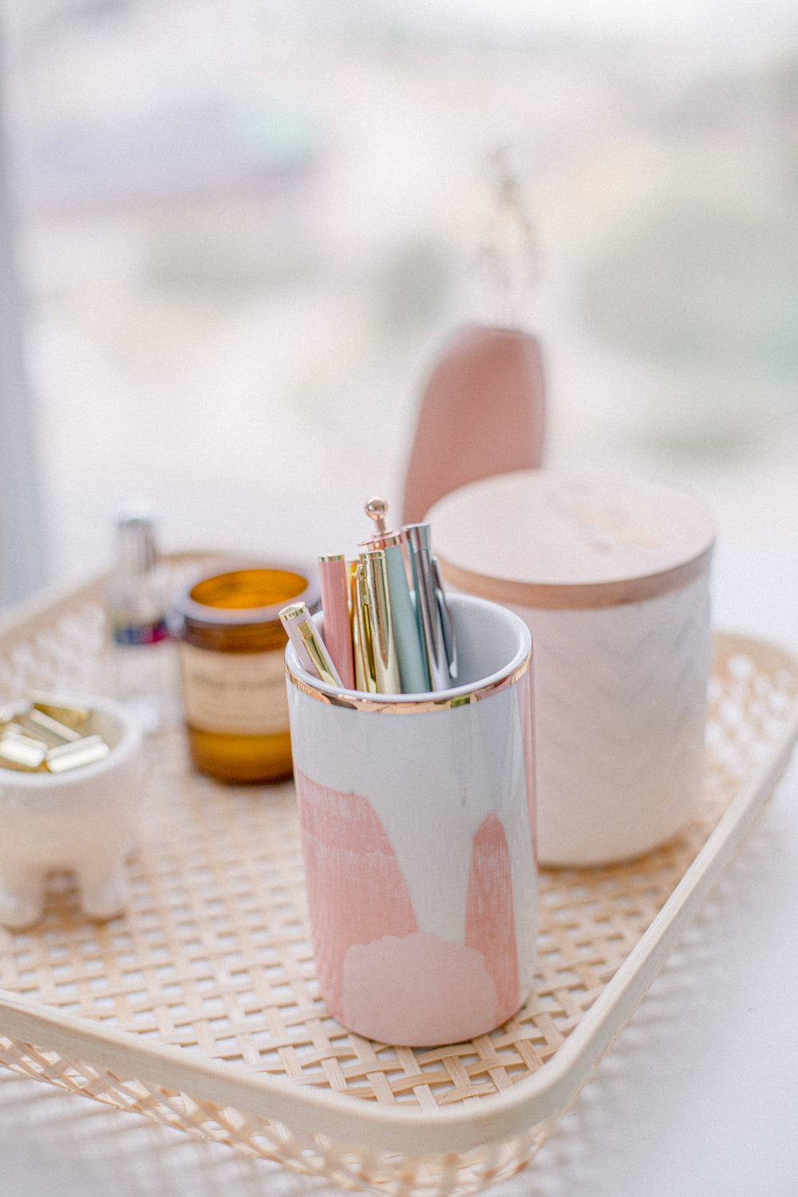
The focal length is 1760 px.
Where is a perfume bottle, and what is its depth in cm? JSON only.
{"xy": [140, 622], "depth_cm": 76.2}
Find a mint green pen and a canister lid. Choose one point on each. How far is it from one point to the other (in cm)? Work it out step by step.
Mint green pen: pixel (400, 605), depth ≈ 55.2 cm
Canister lid: pixel (570, 539), depth ≈ 64.6 cm
Offset across the image ≈ 6.7 cm
Depth offset = 64.6 − 55.2 = 9.4 cm
Total distance = √(offset across the image² + depth offset²) = √(6.7² + 9.4²) = 11.5 cm
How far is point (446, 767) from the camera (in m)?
0.537
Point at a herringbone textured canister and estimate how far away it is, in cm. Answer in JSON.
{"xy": [599, 643], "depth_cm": 61.6}
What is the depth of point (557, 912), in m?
0.646
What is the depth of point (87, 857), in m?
0.633
